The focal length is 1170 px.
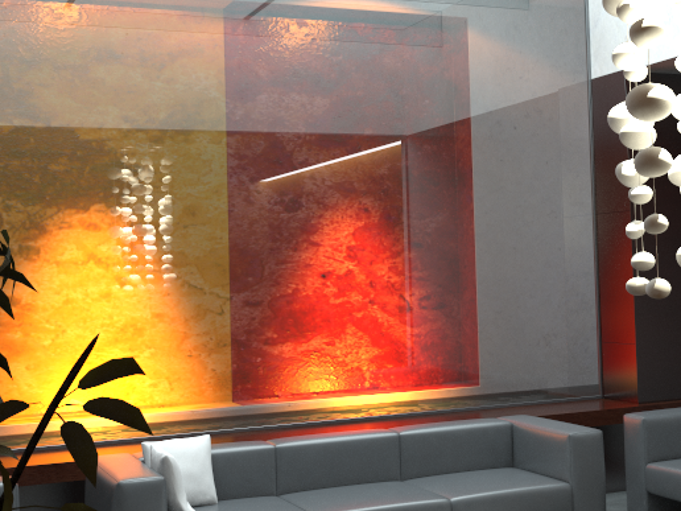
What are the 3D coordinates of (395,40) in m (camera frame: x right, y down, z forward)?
(0.38, -1.51, 8.18)

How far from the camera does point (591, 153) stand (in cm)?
871

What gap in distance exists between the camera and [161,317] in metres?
7.57

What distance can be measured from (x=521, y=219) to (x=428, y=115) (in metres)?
1.05

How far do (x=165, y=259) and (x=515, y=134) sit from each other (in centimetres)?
271

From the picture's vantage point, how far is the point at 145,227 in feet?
24.8

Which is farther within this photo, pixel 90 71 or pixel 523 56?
pixel 523 56

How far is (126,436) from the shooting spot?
7.48 meters

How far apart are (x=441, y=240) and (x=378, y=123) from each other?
94cm

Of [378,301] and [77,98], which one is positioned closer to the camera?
[77,98]

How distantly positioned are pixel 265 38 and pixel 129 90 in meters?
0.97

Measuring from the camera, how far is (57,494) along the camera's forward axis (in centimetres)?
688

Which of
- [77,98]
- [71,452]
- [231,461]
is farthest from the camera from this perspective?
[77,98]

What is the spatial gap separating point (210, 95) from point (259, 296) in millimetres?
1348

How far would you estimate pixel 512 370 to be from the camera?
8.44 meters

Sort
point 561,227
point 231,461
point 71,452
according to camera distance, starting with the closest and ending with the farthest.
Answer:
1. point 71,452
2. point 231,461
3. point 561,227

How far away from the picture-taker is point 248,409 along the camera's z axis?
7.75 m

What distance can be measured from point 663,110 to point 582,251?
5.37m

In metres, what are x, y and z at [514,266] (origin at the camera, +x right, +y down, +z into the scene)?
(1.26, 0.08, 8.46)

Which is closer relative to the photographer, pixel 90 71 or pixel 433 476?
pixel 433 476

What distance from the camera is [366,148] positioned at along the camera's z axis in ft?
26.5

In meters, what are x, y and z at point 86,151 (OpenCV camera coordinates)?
(-1.56, -0.65, 7.43)

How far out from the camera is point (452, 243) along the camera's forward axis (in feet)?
27.2
